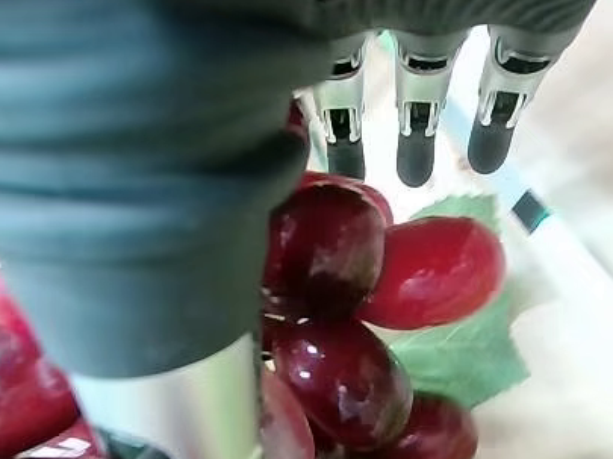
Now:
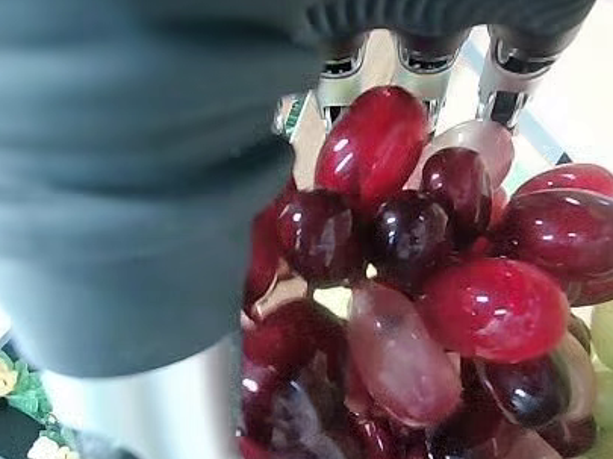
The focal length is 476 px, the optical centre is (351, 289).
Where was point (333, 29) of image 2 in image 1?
on the gripper
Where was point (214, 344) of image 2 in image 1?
on the gripper
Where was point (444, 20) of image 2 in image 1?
on the gripper
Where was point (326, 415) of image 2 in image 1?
moved
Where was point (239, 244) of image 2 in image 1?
on the gripper
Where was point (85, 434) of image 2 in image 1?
on the gripper
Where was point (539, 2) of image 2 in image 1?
on the gripper
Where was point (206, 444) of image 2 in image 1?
on the gripper
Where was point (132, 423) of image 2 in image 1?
on the gripper
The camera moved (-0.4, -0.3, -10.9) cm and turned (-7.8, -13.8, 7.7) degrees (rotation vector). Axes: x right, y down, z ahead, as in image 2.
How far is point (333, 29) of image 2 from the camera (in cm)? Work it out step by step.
Same point in image 1: it moves with the camera, so can't triangulate
Depth by eye ≈ 7.0 cm
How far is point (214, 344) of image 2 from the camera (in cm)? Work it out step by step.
Same point in image 1: it moves with the camera, so can't triangulate
Depth by eye ≈ 6.3 cm
